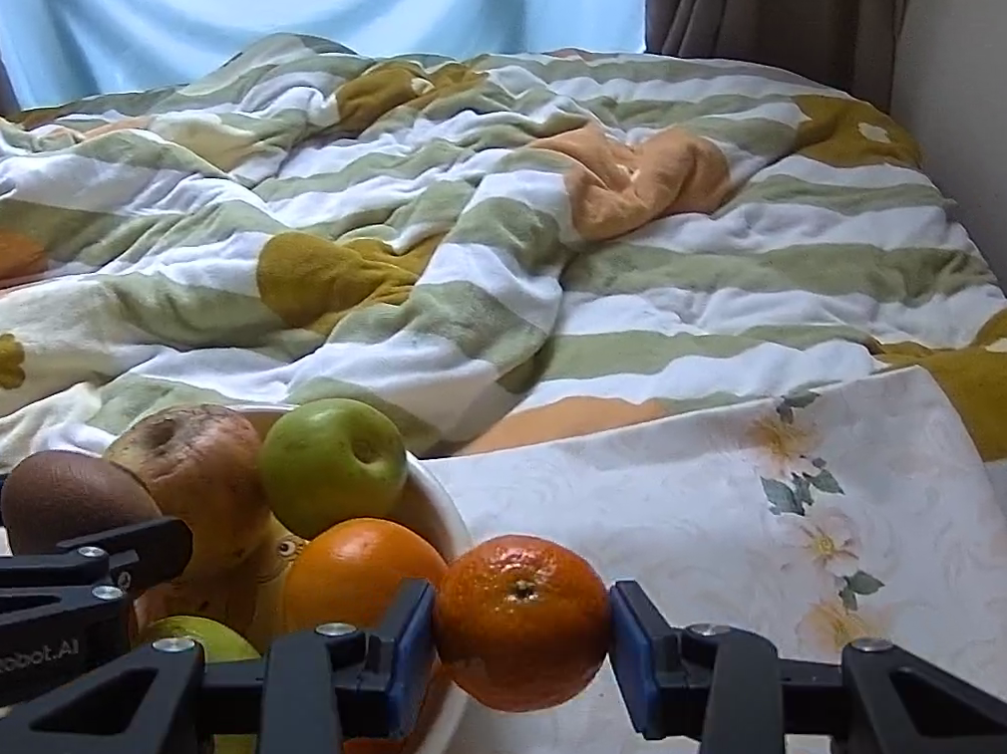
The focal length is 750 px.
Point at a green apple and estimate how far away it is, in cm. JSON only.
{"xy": [332, 462], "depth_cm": 24.1}
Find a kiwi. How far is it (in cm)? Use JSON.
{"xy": [55, 494], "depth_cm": 19.0}
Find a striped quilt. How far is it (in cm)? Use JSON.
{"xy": [508, 251], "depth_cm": 65.3}
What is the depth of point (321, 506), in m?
0.24
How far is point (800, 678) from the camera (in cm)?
8.8
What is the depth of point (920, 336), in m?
0.62
